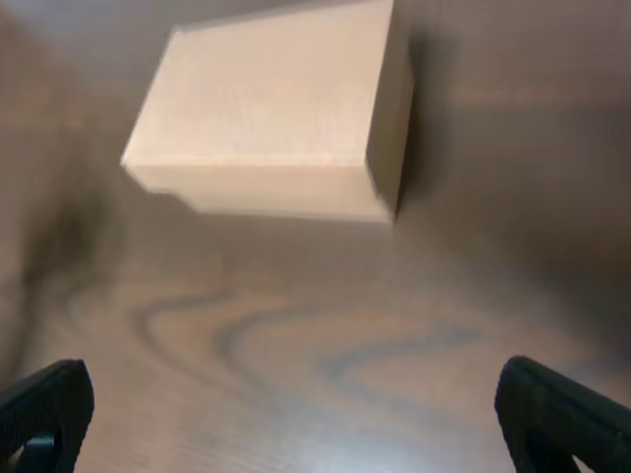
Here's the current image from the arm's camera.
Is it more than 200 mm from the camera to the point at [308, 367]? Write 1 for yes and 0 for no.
1
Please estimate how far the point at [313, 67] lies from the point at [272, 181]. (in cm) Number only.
8.3
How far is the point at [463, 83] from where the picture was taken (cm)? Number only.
36.4
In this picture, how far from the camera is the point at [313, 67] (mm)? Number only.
291
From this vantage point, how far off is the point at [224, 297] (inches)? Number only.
14.5
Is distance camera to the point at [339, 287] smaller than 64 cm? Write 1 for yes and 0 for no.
1
